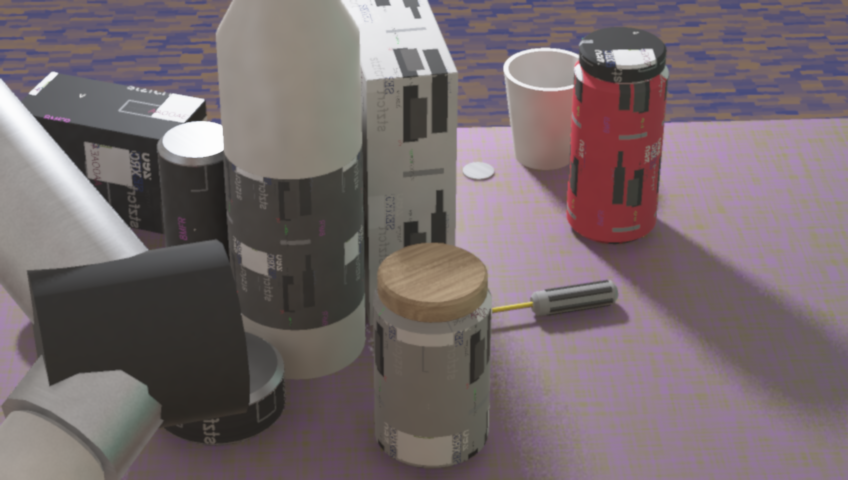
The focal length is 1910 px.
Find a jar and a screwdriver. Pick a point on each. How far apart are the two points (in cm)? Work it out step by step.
Jar: pixel (432, 355), depth ≈ 112.9 cm
Screwdriver: pixel (568, 298), depth ≈ 131.3 cm
Difference across the image ≈ 9.8 cm
Depth difference = 131.3 - 112.9 = 18.4 cm
Straight-line distance = √(difference across the image² + depth difference²) = √(9.8² + 18.4²) = 20.8 cm
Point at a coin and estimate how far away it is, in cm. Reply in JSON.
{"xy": [478, 171], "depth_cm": 147.5}
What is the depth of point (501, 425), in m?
1.220
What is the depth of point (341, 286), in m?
1.233
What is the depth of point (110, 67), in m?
3.245
